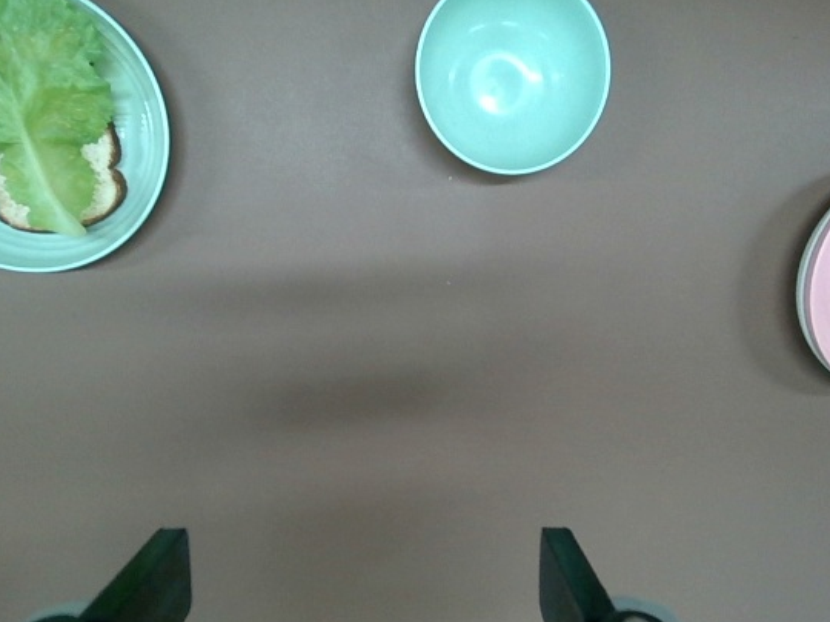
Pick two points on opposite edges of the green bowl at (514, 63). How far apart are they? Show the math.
Real span ~ 13.4 cm
Opposite edges: (415, 69), (609, 69)
Span in the image = 609 - 415 = 194 px
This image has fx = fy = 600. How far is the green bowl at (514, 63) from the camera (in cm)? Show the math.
Distance = focal length * real span / span in the image = 600 * 13.4 / 194 = 41.4 cm
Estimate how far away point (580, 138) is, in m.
0.414
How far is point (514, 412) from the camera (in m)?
0.508
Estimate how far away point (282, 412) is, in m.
0.490
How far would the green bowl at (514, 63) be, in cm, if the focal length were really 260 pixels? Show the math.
Distance = focal length * real span / span in the image = 260 * 13.4 / 194 = 18.0 cm
